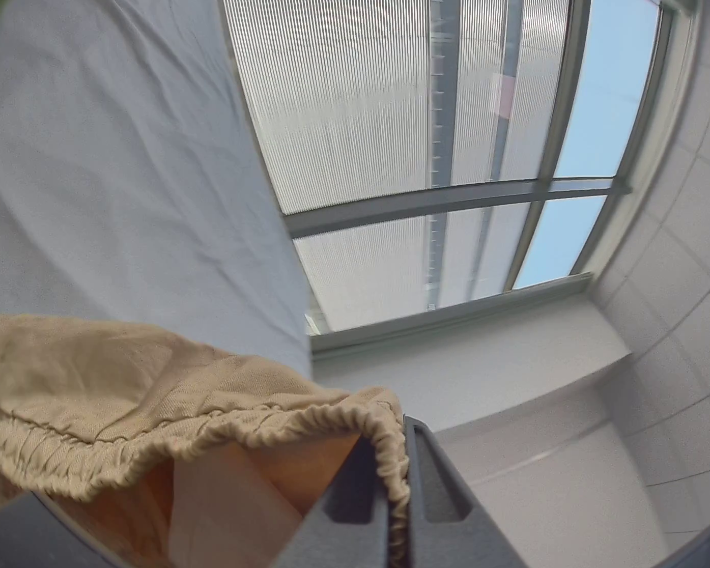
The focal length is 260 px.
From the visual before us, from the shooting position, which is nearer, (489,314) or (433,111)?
(433,111)

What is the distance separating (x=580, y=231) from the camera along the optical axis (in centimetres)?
177.8

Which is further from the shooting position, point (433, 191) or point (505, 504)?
point (505, 504)

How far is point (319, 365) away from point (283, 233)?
3.839ft

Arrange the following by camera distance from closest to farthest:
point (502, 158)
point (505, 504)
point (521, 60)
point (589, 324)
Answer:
1. point (521, 60)
2. point (502, 158)
3. point (505, 504)
4. point (589, 324)

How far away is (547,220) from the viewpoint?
5.405ft

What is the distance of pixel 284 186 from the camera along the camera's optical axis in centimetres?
132.4

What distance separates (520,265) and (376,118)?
1591mm

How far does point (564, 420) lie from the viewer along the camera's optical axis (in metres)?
1.92

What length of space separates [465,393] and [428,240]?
3.780ft

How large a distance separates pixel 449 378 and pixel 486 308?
0.65 meters

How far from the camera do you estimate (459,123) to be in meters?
1.16

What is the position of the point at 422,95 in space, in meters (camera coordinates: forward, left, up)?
(1.046, -0.291, 0.889)

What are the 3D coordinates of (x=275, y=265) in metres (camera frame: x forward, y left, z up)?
(1.048, 0.322, 0.074)

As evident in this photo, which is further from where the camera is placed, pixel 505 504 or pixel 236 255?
pixel 505 504

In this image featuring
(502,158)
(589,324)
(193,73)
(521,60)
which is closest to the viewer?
(193,73)

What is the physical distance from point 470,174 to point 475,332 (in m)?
1.27

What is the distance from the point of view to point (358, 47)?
862 mm

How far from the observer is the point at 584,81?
0.93 m

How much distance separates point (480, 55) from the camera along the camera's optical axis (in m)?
0.89

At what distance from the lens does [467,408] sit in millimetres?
1667

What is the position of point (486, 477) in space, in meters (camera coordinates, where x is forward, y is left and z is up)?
(1.796, -1.099, -1.712)

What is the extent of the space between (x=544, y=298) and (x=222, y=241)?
8.278 feet
